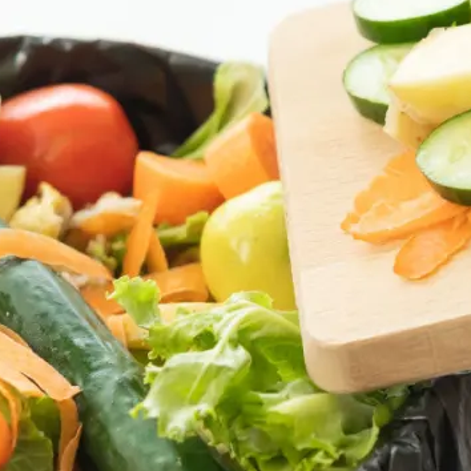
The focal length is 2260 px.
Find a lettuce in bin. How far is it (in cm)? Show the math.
Position in the image: (253, 395)
Opposite edges: (115, 297), (357, 465)
Size in the image = sqrt((357 - 115)**2 + (465 - 297)**2) = 295 px
True size ~ 11.9 cm
Depth = focal length * true size / size in the image = 2260 * 11.9 / 295 = 91.2 cm
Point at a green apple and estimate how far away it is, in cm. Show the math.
Position in the image: (249, 248)
Opposite edges: (248, 192), (250, 290)
Size in the image = sqrt((250 - 248)**2 + (290 - 192)**2) = 98 px
True size ~ 4.6 cm
Depth = focal length * true size / size in the image = 2260 * 4.6 / 98 = 106.1 cm
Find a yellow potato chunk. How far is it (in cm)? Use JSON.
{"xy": [470, 71], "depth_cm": 96.4}
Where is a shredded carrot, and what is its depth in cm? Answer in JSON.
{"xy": [7, 248], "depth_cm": 103.2}
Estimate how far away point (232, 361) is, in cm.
91.3
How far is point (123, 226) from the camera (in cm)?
112.5
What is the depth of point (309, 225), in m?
0.955
